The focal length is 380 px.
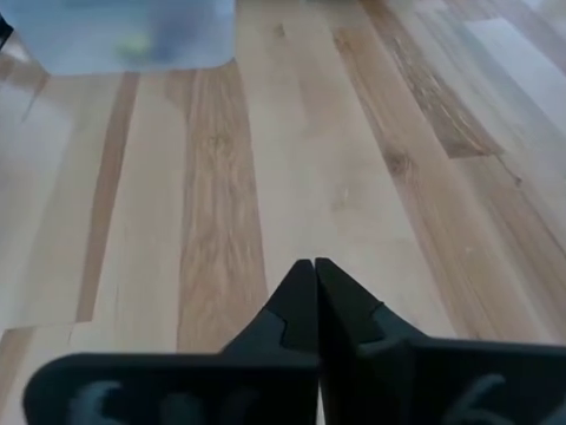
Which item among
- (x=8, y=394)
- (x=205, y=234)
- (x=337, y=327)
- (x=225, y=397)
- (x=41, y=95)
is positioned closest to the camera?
(x=225, y=397)

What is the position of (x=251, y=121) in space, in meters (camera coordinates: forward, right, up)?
(0.290, -0.024, 0.069)

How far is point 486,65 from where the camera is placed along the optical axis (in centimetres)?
33.3

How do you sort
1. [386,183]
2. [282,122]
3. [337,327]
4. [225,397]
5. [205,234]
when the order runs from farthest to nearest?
[282,122], [386,183], [205,234], [337,327], [225,397]

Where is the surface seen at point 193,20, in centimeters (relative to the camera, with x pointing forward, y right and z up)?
(29.6, -7.0, 14.9)

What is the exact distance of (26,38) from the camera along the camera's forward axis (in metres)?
0.304

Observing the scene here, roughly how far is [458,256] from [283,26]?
0.285m

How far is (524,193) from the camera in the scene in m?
0.244

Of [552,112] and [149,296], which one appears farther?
[552,112]

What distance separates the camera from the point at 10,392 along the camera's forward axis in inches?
6.72

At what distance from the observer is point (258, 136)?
280 mm

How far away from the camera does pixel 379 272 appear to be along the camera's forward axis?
21.0 cm

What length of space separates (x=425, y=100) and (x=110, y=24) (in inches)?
10.07

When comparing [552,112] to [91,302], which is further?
[552,112]

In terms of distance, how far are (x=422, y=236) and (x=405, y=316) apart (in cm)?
5.3

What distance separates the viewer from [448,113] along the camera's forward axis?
29.3cm

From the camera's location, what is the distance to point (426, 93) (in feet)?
1.016

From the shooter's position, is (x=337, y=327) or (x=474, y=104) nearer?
(x=337, y=327)

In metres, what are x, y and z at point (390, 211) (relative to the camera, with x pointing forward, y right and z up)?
(0.236, 0.065, 0.000)

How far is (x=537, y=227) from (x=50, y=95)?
1.222 feet

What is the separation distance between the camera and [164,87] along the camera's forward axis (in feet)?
1.048

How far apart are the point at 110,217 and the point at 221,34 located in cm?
17.2

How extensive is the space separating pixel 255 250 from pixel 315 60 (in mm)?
204
